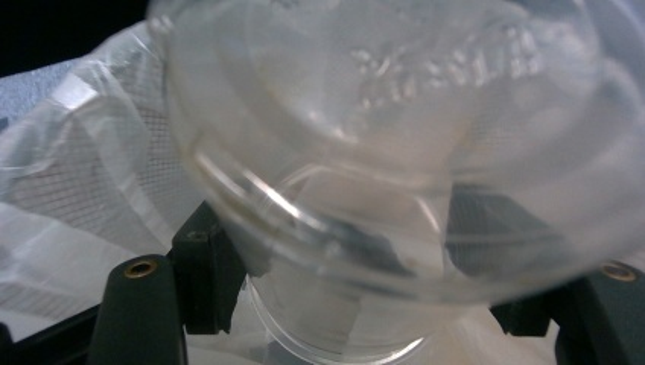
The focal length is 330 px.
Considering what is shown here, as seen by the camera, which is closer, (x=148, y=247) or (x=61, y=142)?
(x=61, y=142)

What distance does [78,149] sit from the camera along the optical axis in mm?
125

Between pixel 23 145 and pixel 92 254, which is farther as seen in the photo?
pixel 92 254

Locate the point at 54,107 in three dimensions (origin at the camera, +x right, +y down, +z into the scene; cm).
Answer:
(-9.5, -2.7, 11.6)

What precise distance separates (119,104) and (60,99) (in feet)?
0.06

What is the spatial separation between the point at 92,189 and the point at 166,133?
0.04 meters

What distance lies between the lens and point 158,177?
0.17 meters

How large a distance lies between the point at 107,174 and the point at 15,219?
0.04 m

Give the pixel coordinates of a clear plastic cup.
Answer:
[381,152]

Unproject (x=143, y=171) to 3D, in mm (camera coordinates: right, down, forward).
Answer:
(-87, -5, 161)

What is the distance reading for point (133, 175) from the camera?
0.16 meters

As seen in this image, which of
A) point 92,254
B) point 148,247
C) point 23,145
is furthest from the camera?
point 148,247

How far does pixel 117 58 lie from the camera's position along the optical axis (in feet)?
0.41

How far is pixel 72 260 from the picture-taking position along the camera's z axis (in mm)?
124

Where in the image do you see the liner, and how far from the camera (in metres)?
(76,166), 0.126 metres

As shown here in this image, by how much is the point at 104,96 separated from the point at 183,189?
75mm

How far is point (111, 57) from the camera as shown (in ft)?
0.41

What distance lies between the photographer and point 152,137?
15.5cm

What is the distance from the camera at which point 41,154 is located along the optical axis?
11.5cm
